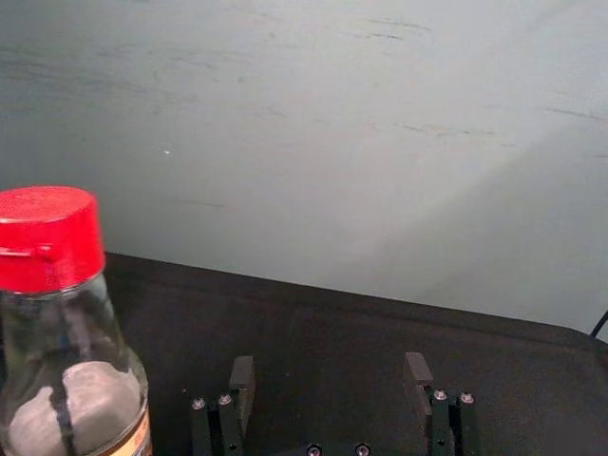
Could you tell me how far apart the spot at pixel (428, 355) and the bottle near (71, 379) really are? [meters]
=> They're about 0.275 m apart.
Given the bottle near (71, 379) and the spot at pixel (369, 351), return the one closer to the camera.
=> Closer: the bottle near (71, 379)
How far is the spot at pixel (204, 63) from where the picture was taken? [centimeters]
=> Depth: 59.8 cm.
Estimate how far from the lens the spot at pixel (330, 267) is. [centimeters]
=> 72.3 cm, roughly.
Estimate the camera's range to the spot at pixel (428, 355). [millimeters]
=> Estimated at 317 mm.
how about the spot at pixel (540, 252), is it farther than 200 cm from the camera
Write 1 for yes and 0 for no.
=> 0
